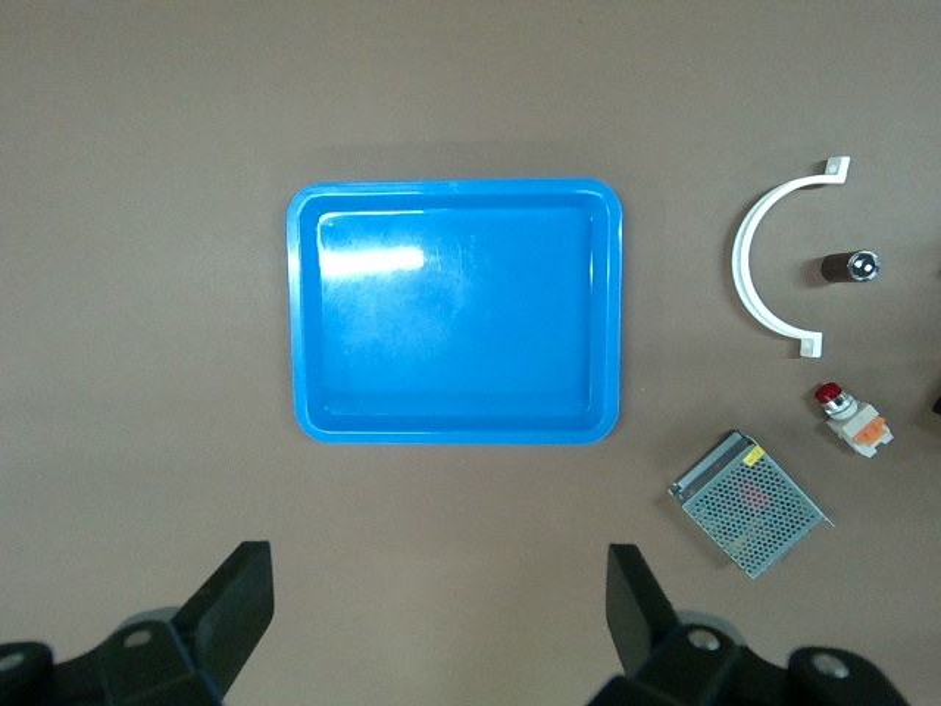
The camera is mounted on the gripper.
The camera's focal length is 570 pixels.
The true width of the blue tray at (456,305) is 0.332 m.
